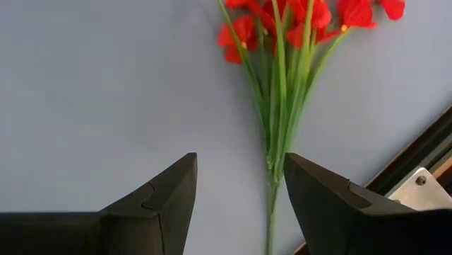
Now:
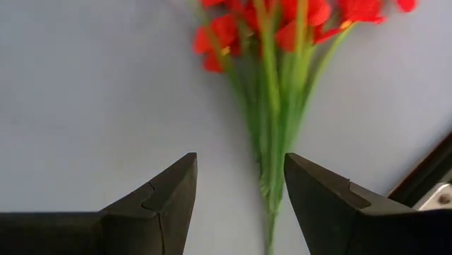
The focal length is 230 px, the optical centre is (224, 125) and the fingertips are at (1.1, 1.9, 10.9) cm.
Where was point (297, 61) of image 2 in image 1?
[303, 56]
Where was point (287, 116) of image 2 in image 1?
[292, 102]
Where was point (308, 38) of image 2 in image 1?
[312, 38]
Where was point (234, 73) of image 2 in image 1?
[249, 65]
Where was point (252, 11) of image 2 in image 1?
[269, 13]
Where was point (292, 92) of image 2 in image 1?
[297, 82]
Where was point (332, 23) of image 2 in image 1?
[333, 27]
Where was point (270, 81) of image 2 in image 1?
[280, 72]
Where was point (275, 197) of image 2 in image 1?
[279, 172]
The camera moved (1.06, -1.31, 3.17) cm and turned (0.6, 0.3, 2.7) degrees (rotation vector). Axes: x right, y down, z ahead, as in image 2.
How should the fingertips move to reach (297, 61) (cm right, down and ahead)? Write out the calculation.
Same point in image 1: (303, 56)
Lens distortion: small
Corrected for the turn = (303, 56) rotated by (-0.6, -0.3, -2.7) degrees = (298, 55)
Parallax in y = 55 - 61 = -6 px, too small to triangulate
Depth by eye ≈ 14.0 cm
Right of the camera = (x - centre x) * depth / focal length = (297 - 224) * 14.0 / 230 = 4.4 cm
Down from the camera = (y - centre y) * depth / focal length = (61 - 125) * 14.0 / 230 = -3.9 cm
Offset = (right, down, depth) - fingertips = (4.4, -3.9, 14.0) - (1.1, 1.9, 10.9) = (3.3, -5.8, 3.1) cm
Between the fingers? no
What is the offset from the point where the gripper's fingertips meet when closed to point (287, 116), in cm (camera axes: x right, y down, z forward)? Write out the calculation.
Same point in image 1: (292, 102)
Lens distortion: small
Corrected for the turn = (292, 102) rotated by (-0.6, -0.3, -2.7) degrees = (290, 101)
Parallax in y = 101 - 116 = -15 px
Pixels from centre = 101 - 125 = -24 px
Depth = (focal length * move down - pixels from centre * move ahead) / parallax = (230 * (-1.31) - (-24) * 3.17) / (-15) = (-301.3 - (-76.08)) / (-15) = -225.22 / (-15) = 15.0 cm
Right of the camera = (x - centre x) * depth / focal length = (287 - 224) * 15.0 / 230 = 4.1 cm
Down from the camera = (y - centre y) * depth / focal length = (116 - 125) * 15.0 / 230 = -0.6 cm
Offset = (right, down, depth) - fingertips = (4.1, -0.6, 15.0) - (1.1, 1.9, 10.9) = (3.0, -2.5, 4.1) cm
Between the fingers? no
